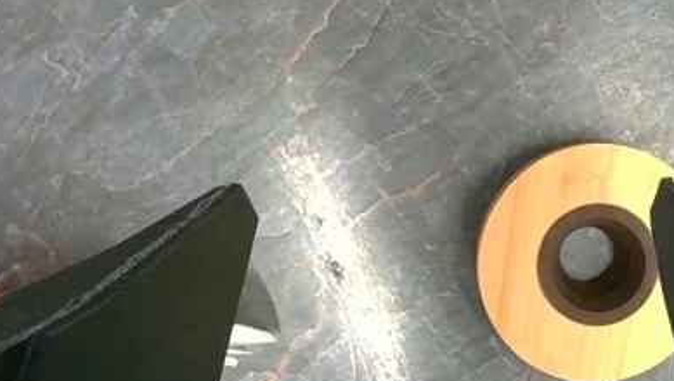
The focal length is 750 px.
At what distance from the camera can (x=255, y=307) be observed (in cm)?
40.0

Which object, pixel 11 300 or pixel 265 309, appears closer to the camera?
pixel 11 300

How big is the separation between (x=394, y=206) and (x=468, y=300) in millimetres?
63

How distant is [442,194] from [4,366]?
325mm

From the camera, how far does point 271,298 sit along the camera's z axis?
1.327 ft

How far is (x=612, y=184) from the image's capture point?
0.356 m

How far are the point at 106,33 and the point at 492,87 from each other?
0.197 meters

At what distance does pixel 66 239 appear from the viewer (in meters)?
0.409

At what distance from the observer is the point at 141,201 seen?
40.2cm

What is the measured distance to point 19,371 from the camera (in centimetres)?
7.8

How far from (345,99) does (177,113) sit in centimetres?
8.5

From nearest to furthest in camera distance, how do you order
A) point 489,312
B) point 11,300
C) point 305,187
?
point 11,300, point 489,312, point 305,187

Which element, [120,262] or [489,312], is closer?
[120,262]

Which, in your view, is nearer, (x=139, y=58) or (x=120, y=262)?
(x=120, y=262)

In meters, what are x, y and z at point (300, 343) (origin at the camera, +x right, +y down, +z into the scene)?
(-0.017, 0.078, 0.407)

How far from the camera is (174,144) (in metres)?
0.397

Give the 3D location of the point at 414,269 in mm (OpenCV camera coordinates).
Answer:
(42, 41, 396)

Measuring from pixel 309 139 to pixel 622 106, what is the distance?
164mm

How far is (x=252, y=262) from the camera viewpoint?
40.2cm

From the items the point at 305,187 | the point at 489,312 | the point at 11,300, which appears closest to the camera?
the point at 11,300

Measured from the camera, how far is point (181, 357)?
119mm

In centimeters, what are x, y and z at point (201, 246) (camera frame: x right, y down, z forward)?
(-2.1, 0.9, 12.6)

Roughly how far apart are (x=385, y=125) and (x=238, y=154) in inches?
3.00
